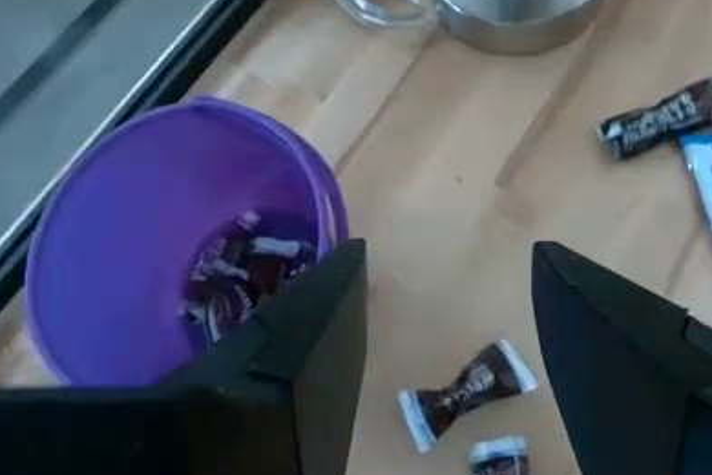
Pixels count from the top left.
- Estimate the camera's range to the dark brown candy located at (464, 390). [cm]
- The depth is 32 cm.
- Looking at the wrist feed, should the fingers be moved up or down to point at the dark brown candy located at (464, 390)?
- Camera frame says down.
- Compute the lateral displacement of the purple basket located at (110, 258) from the center of the fingertips. [cm]
- Around 17 cm to the left.
- How much farther forward along the gripper's pointing direction is the purple basket located at (110, 258) than the fingertips (cm)?
- 19 cm in the pointing direction.
- Does the dark brown candy located at (464, 390) appear on the left or right relative to the tool tip?
- Right.
